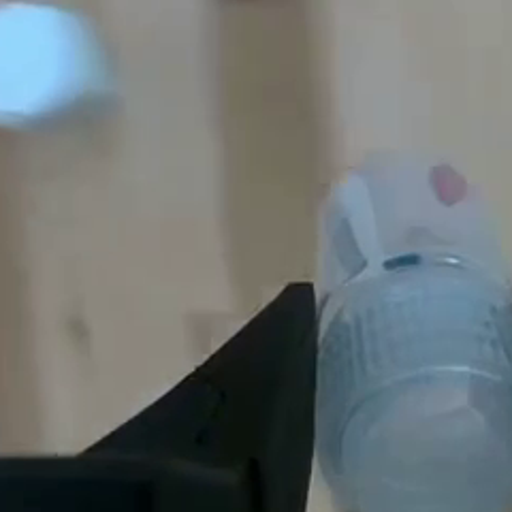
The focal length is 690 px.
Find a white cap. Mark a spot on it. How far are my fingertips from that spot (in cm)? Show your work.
Where the fingertips would meet: at (406, 316), depth ≈ 10.9 cm
White cap: at (24, 52), depth ≈ 24.2 cm
Ahead = object depth - fingertip depth = 24.2 - 10.9 = 13.3 cm
Right of the fingertips ≈ -12.1 cm
Down from the fingertips ≈ -7.0 cm
Distance = sqrt(ahead^2 + right^2 + down^2) = sqrt(13.3^2 + (-12.1)^2 + (-7.0)^2) = 19.3 cm
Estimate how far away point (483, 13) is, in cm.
21.0
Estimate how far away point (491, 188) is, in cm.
21.4
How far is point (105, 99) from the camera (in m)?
0.327
